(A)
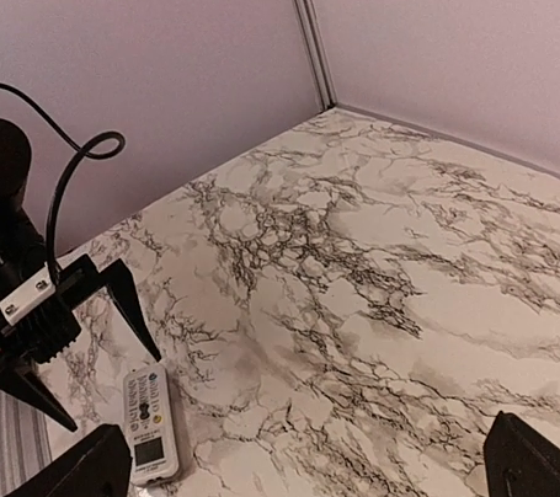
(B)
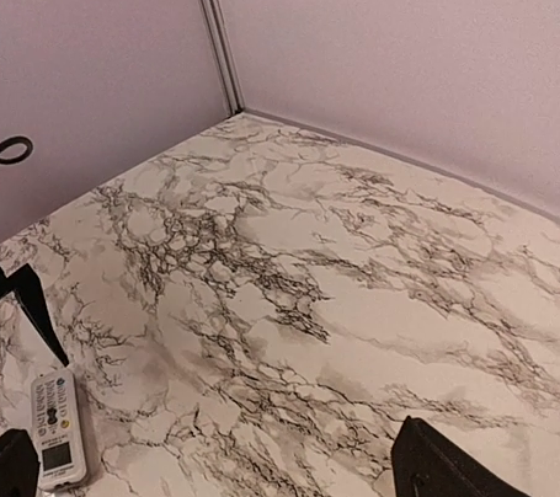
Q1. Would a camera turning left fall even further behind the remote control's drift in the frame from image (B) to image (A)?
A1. yes

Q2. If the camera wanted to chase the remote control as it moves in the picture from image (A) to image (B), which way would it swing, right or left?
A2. left

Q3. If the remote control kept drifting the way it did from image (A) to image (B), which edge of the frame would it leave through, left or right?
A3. left

